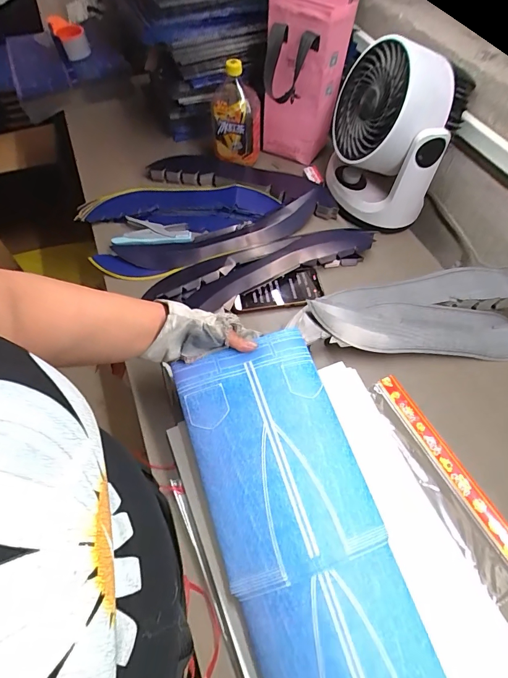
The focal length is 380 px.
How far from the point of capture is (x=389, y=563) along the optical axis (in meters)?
0.432

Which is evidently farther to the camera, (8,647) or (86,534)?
(86,534)

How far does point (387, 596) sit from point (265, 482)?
0.175 metres

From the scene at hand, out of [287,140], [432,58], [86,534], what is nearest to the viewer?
[86,534]

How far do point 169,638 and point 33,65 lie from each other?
1.393m

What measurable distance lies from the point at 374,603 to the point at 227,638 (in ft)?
0.552

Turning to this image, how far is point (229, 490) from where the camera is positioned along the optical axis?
449 mm

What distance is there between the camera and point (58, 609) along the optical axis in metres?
0.148

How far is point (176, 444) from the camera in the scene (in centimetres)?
53.2

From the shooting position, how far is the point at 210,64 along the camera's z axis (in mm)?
779

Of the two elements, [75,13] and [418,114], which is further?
[75,13]

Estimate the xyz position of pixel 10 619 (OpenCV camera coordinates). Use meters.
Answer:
(-0.086, 0.099, 0.136)

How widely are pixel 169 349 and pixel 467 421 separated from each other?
0.462 m

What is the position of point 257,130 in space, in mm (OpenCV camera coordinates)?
(8, -469, 861)

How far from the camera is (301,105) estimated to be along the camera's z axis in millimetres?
791

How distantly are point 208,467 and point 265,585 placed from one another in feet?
0.452

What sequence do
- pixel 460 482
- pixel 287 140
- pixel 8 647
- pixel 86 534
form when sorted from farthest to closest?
pixel 287 140 > pixel 460 482 > pixel 86 534 > pixel 8 647

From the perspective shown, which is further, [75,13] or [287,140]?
[75,13]

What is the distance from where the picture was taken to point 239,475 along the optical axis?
1.482 ft

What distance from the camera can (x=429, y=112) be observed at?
614mm

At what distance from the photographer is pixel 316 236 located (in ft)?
2.493

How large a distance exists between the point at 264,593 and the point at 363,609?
0.343ft

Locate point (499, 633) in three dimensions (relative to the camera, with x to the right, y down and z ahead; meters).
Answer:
(0.276, 0.330, 0.430)
